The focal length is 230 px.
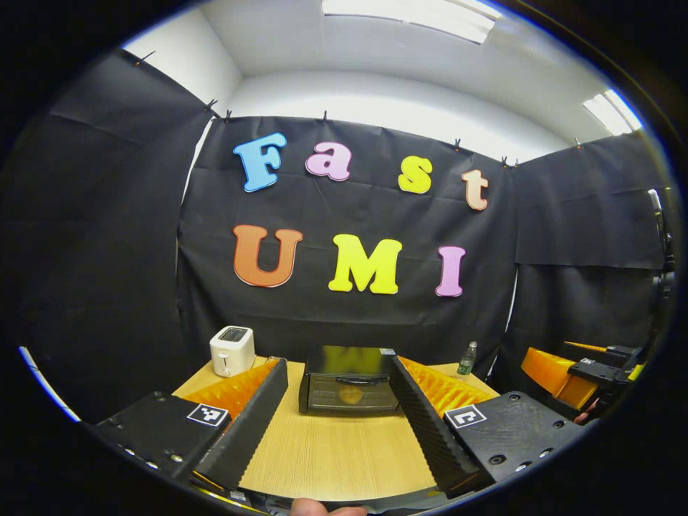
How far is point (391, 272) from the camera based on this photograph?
3.545 feet

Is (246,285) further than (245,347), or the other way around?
(246,285)

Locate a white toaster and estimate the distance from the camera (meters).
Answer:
(231, 351), 0.621 meters

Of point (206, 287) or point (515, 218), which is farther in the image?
point (515, 218)

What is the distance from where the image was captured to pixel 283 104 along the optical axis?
107.7 cm

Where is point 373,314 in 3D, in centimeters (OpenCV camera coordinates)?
(14.0, 30.5, 104.5)

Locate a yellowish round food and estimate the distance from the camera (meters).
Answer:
(351, 394), 0.517 meters

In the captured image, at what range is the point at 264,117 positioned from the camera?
1.030 m

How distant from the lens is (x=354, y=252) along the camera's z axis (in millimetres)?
1068

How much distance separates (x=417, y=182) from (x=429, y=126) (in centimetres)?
51.7

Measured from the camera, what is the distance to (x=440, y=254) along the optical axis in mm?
1094

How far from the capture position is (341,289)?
1.046 meters

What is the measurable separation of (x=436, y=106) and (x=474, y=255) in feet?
3.933

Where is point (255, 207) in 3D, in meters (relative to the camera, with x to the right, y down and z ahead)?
(-0.424, -0.277, 1.019)

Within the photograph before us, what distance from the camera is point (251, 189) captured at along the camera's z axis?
3.334 feet

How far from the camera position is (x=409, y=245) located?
3.599 ft

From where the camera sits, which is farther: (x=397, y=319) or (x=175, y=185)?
(x=397, y=319)

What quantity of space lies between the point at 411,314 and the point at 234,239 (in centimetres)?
94.3

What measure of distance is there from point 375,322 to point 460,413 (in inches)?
40.07

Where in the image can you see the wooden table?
(333,459)

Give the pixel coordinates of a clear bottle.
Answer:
(466, 358)
